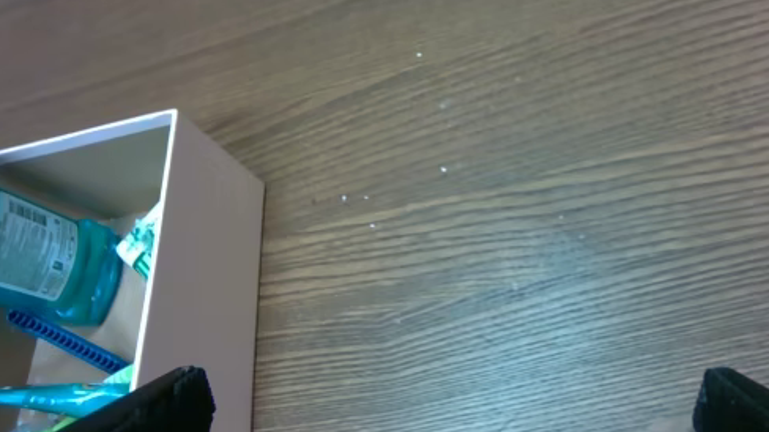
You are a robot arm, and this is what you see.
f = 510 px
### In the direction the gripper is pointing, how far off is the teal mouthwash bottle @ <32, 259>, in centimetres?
20.8 cm

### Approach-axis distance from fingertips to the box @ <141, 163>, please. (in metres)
0.253 m

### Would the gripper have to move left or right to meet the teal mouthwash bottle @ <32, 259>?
Left

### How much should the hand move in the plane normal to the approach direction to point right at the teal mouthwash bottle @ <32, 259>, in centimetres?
26.6 cm left, 9.1 cm down

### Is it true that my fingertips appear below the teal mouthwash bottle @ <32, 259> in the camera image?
Yes

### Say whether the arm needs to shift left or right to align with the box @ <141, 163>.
Left

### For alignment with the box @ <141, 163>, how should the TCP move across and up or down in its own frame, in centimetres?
20.8 cm left, 4.2 cm down

